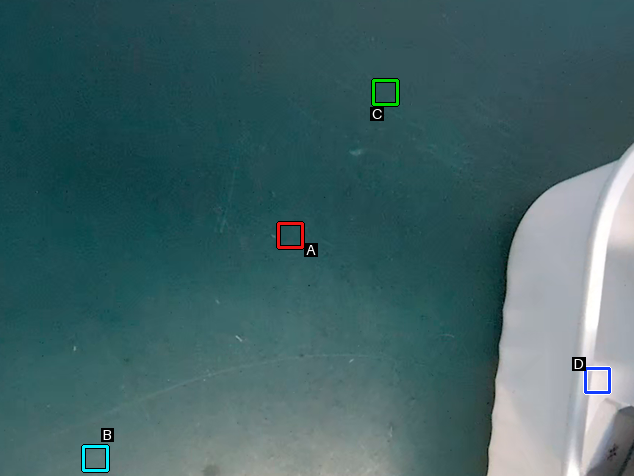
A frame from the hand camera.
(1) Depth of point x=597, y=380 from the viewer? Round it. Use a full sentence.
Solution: The estimated depth of point x=597, y=380 from the camera is 23 cm.
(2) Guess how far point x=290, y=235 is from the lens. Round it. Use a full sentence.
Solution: Relative to the camera, point x=290, y=235 sits at a depth of 19 cm.
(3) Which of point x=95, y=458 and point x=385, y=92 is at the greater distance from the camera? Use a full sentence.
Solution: Between point x=385, y=92 and point x=95, y=458, the one that lies farther from the camera is point x=385, y=92.
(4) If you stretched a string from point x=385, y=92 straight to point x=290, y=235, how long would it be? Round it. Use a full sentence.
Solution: Point x=385, y=92 and point x=290, y=235 sit about 7 cm from each other.
